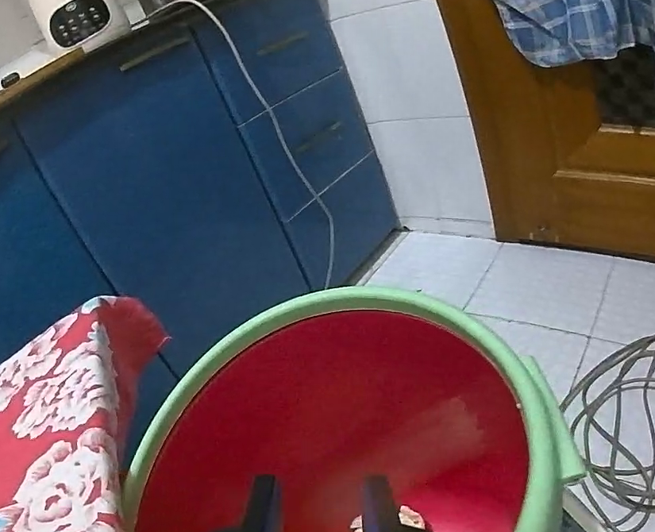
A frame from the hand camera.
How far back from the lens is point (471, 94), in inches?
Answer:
39.7in or so.
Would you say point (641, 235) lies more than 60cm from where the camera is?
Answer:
Yes.
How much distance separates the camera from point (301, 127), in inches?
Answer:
42.4in or so.
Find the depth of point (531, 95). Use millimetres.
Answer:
Its depth is about 927mm.
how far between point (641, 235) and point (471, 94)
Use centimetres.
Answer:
The distance is about 49.1cm.
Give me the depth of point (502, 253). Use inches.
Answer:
Depth: 46.8in.
